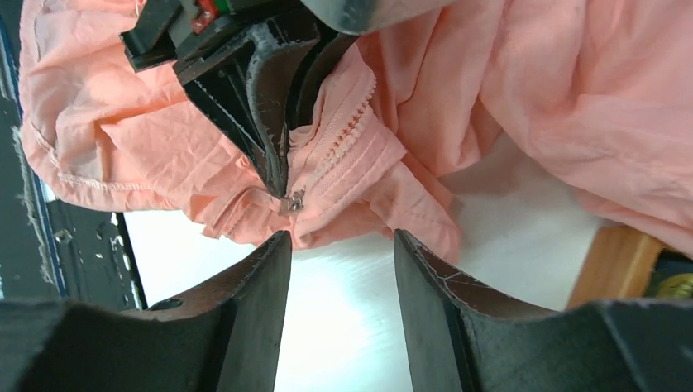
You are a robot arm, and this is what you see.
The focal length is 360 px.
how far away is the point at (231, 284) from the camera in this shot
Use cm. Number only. 8.8
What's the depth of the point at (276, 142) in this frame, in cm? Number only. 16.7
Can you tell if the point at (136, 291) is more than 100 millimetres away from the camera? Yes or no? yes
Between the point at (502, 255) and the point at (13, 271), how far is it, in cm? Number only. 35.4
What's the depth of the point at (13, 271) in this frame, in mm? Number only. 274
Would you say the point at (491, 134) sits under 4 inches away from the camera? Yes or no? no
